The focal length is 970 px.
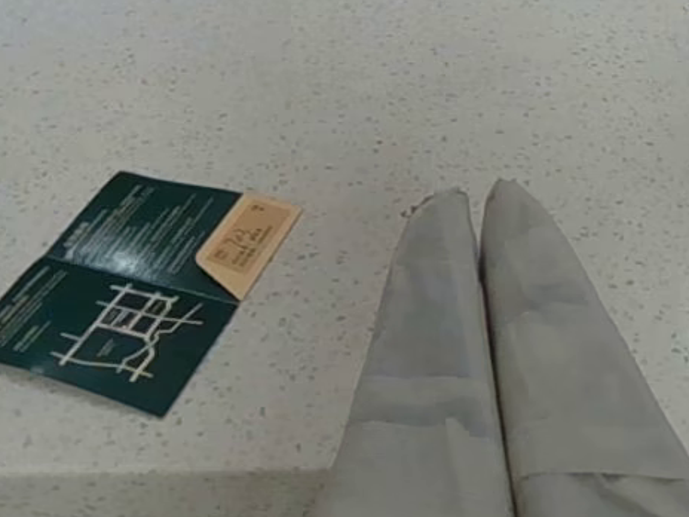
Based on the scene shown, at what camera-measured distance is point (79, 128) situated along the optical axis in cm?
51.1

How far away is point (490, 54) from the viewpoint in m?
0.55

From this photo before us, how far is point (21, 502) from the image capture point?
363mm

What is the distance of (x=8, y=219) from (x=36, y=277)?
4.8 centimetres

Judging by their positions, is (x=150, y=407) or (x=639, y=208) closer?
(x=150, y=407)

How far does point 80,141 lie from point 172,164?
0.178 feet

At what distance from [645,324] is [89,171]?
0.28 meters

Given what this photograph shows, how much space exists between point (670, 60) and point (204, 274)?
0.951 ft

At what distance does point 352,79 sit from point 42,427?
26.1 centimetres

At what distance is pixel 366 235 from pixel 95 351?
12.8 centimetres

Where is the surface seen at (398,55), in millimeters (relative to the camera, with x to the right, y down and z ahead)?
(31, -115, 550)

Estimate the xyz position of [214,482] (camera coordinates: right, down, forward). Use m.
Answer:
(-0.047, 0.081, 0.349)

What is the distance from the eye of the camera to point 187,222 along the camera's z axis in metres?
0.45

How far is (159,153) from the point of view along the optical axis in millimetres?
491

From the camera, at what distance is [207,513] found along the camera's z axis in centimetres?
35.8

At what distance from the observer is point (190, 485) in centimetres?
35.2

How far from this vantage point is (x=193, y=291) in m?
0.41

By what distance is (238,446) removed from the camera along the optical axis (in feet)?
1.16

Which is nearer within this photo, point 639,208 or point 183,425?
point 183,425

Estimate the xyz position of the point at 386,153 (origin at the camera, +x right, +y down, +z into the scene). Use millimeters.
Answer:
(22, -52, 482)
